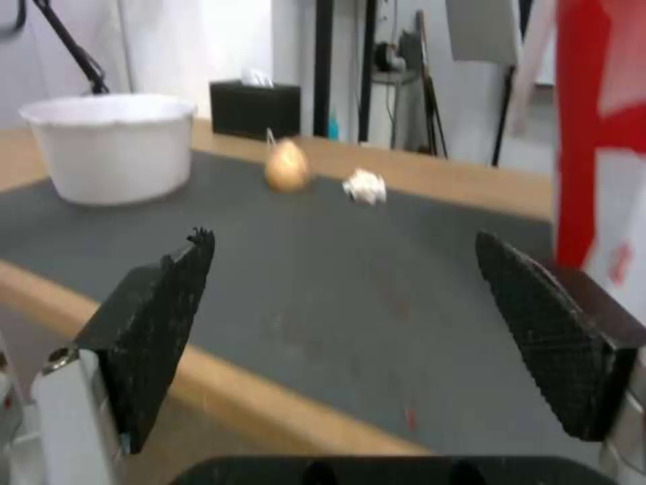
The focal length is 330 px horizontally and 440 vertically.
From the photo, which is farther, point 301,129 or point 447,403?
point 301,129

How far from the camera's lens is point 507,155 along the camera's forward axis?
278.2 cm

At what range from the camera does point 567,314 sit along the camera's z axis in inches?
3.30

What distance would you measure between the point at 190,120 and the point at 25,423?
1.649 ft

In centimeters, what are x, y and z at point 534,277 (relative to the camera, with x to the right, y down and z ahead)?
(6.3, 0.9, 9.7)

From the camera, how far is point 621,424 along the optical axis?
0.239ft

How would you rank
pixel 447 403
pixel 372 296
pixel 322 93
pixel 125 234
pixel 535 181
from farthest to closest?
pixel 322 93
pixel 535 181
pixel 125 234
pixel 372 296
pixel 447 403

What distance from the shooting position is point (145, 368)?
0.272ft

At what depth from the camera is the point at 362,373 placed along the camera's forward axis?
0.843 ft

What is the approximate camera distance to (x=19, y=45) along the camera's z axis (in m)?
1.045

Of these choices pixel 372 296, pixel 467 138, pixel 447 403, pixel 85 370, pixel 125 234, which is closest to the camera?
pixel 85 370

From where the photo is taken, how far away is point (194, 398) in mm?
261

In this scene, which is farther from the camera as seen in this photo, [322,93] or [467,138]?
[467,138]

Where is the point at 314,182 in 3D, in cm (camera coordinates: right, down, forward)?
(-1.5, -7.6, 59.2)

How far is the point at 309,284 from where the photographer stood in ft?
1.144

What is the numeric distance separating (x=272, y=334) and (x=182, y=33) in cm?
92.2

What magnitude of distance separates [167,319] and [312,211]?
401 mm

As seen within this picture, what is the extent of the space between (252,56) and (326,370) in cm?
81.2

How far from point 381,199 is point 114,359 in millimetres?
489

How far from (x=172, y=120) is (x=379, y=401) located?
40.9 centimetres

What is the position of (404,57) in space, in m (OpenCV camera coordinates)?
(0.561, -0.939, 2.257)

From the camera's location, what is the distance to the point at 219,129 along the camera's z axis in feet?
2.823

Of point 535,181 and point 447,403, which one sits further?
point 535,181
